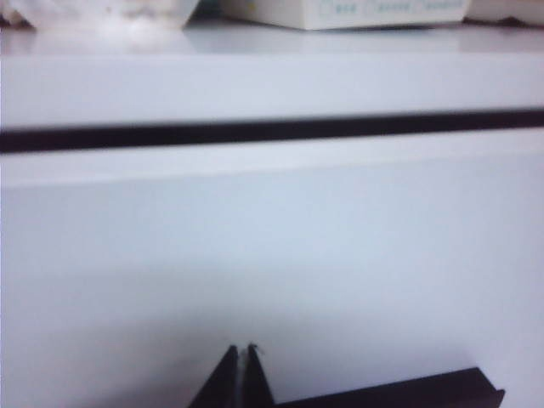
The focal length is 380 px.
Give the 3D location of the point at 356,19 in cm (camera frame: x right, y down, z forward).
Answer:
(3.8, -9.1, 19.0)

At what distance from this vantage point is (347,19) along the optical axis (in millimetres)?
188

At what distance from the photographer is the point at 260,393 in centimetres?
7.9

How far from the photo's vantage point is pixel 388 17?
19.8 cm

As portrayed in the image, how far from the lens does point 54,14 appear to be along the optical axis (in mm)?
150

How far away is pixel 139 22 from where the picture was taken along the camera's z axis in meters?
0.156

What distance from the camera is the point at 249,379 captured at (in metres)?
0.084

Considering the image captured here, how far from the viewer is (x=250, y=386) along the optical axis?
0.270 feet

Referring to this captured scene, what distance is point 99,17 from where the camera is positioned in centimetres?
15.5

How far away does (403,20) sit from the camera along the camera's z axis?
0.665 feet

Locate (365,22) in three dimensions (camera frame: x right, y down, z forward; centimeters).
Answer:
(4.3, -9.1, 19.3)

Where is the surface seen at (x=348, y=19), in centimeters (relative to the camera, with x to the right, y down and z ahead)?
(3.4, -9.0, 18.8)
